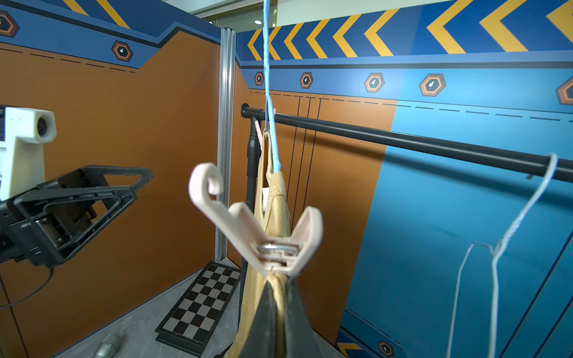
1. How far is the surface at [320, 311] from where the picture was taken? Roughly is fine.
71 cm
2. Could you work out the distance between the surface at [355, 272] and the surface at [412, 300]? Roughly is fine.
15 cm
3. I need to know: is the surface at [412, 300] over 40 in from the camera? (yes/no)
no
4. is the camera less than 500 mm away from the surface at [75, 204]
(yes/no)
yes
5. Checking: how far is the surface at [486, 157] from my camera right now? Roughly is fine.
22 cm
